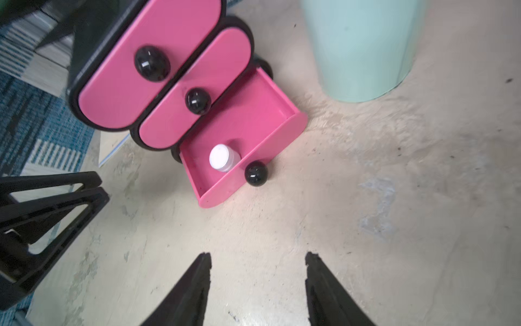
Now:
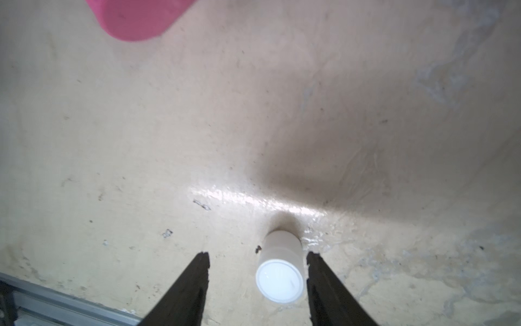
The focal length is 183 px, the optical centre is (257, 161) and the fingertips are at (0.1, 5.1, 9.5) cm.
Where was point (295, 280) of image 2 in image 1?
out of view
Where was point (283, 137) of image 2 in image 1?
[286, 262]
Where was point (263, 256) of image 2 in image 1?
out of view
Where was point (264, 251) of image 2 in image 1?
out of view
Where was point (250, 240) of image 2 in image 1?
out of view
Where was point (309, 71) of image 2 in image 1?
[297, 220]
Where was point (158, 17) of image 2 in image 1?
[223, 194]
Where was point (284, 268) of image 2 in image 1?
out of view
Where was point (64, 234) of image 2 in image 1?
out of view
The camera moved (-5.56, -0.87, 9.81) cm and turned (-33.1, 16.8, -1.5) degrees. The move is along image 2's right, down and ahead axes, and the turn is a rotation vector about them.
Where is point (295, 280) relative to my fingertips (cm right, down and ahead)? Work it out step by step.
Same point in image 1: out of view, so can't triangulate
Estimated depth ≈ 12.2 cm
Right of the camera ≈ 2.6 cm
Down from the camera ≈ 7.4 cm
Offset = (right, down, depth) - fingertips = (2.6, 7.4, 12.2) - (0.1, 5.1, 9.5) = (2.5, 2.3, 2.7) cm
Would closing now pinch that exact spot? no
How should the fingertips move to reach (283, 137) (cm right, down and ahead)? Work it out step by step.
Same point in image 1: (286, 262)
Lens distortion: small
With the camera's turn undone = (286, 262) rotated by (33.1, -16.8, 1.5) degrees = (229, 147)
Disparity in x = 229 - 283 = -54 px
Pixels from centre = 229 - 257 = -28 px
Depth = (focal length · move right - pixels from centre · move ahead) / disparity = (183 · (-5.56) - (-28) · 9.81) / (-54) = (-1017.48 - (-274.68)) / (-54) = -742.8 / (-54) = 13.8 cm
Right of the camera = (x - centre x) · depth / focal length = (283 - 257) · 13.8 / 183 = 2.0 cm
Down from the camera = (y - centre y) · depth / focal length = (137 - 161) · 13.8 / 183 = -1.8 cm
Offset = (right, down, depth) - fingertips = (2.0, -1.8, 13.8) - (0.1, 5.1, 9.5) = (1.9, -6.9, 4.3) cm
Would closing now pinch that exact spot? no
